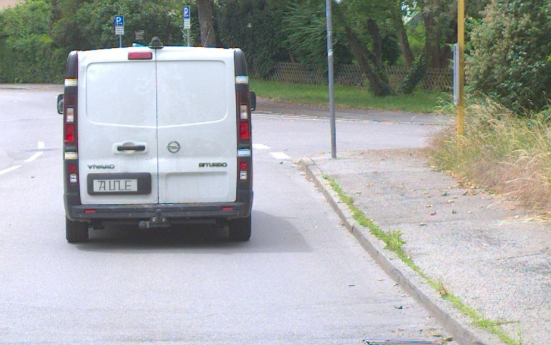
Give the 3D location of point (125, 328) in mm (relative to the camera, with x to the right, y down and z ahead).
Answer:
(-962, 992, 13043)

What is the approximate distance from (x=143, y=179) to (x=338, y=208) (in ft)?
18.3

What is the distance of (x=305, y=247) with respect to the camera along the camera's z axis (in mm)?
19228

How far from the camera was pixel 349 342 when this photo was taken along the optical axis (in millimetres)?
12337

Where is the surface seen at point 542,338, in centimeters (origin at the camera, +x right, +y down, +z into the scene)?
(148, 91, 1143)

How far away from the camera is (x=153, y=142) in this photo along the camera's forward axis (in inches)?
744

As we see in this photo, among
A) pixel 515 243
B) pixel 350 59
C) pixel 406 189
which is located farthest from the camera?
pixel 350 59

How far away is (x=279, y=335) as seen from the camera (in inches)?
500

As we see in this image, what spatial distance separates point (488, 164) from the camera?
86.4ft

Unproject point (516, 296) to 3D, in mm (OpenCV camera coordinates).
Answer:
(1599, 818, 13689)

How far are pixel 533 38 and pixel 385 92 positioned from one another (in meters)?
33.4

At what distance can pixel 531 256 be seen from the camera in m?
16.5

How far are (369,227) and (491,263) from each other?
16.1ft

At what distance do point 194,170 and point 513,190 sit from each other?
19.1 feet

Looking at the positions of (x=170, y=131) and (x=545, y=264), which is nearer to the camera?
(x=545, y=264)

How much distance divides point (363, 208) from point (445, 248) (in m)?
5.22

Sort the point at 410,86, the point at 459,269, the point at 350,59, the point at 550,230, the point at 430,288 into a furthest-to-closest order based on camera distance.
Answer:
the point at 350,59 > the point at 410,86 > the point at 550,230 > the point at 459,269 > the point at 430,288

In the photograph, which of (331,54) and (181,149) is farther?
(331,54)

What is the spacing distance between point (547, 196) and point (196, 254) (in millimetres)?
4345

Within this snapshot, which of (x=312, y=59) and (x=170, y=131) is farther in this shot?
(x=312, y=59)

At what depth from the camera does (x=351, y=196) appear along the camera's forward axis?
80.3 ft

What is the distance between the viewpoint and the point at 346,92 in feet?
201

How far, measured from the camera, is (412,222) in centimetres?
2068
